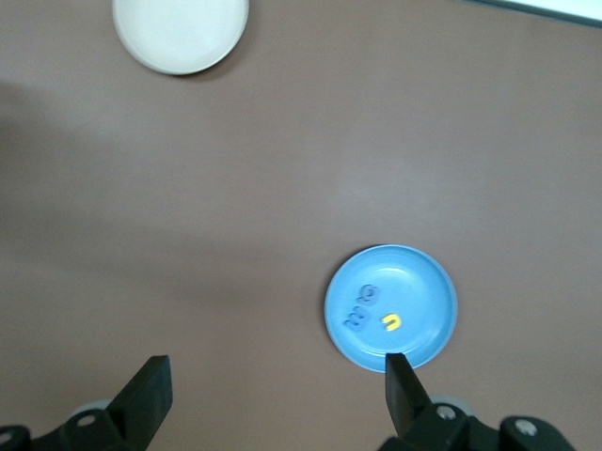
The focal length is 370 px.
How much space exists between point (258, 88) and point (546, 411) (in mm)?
683

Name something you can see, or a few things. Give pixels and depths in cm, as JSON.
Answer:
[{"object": "beige plate", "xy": [181, 32], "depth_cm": 55.5}, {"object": "blue plate", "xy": [423, 282], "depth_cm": 56.1}]

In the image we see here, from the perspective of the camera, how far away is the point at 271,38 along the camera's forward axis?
0.559 metres

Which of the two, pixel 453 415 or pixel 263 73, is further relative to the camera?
pixel 263 73

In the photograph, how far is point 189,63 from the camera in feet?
1.807

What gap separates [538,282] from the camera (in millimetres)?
566

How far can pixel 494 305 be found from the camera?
568 mm

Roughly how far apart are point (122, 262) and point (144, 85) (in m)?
0.280

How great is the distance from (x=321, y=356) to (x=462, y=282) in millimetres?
250

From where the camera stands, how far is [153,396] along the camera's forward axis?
0.131 metres

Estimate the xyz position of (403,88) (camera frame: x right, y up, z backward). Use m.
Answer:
(0.154, 0.214, -0.559)

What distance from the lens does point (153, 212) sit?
0.571m

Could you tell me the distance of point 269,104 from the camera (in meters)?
0.563

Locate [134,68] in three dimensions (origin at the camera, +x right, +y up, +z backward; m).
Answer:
(-0.262, 0.248, -0.563)

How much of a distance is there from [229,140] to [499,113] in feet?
1.384

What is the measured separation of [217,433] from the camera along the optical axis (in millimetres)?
582

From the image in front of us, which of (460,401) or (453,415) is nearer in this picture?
(453,415)
